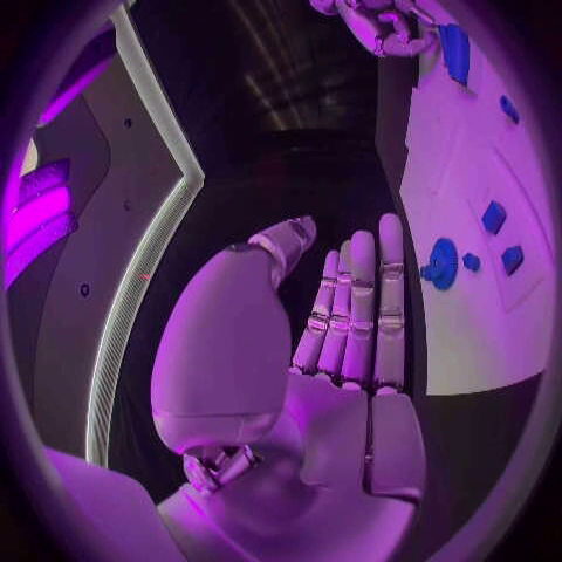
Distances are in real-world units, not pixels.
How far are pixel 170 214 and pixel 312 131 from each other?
1.26 metres

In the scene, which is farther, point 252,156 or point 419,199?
point 252,156

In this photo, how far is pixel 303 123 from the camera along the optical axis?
2.993 ft

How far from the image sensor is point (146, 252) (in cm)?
101.3

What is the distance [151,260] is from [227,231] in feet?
2.50

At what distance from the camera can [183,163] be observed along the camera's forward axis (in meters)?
1.15

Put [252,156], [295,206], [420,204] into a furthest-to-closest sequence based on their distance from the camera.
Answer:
[252,156], [295,206], [420,204]

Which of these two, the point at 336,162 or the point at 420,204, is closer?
the point at 420,204

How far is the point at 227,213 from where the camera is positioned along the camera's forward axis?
981 millimetres

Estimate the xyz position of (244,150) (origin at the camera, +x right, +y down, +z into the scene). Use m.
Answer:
(-0.329, -0.879, 1.145)

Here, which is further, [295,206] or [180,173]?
[180,173]

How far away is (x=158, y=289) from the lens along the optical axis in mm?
966

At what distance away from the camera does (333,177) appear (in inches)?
31.78

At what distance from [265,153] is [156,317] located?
127.1 cm

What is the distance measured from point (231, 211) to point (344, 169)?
2.425ft

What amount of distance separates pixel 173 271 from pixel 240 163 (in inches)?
34.56

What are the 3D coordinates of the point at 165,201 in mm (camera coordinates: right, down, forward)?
(-1044, -562, 1119)

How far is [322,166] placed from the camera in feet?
2.83

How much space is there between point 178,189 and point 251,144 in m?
0.73

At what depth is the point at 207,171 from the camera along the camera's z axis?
133.1cm

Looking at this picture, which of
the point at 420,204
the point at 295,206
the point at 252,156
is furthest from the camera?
the point at 252,156

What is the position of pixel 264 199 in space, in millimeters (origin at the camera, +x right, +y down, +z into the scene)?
(-117, -395, 913)

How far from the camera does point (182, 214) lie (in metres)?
1.20
